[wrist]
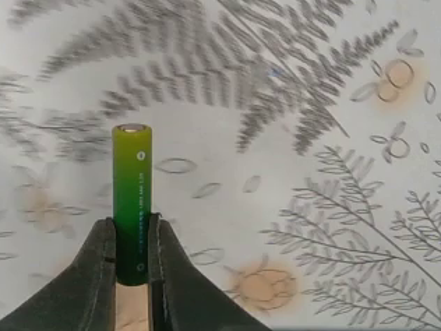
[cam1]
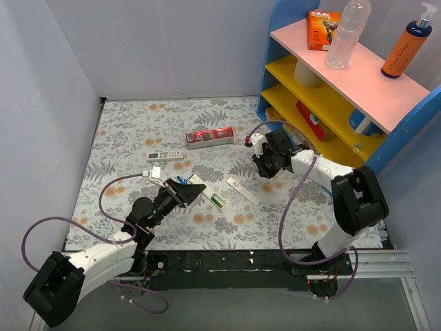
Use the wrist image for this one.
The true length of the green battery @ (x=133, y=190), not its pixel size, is 0.042m.
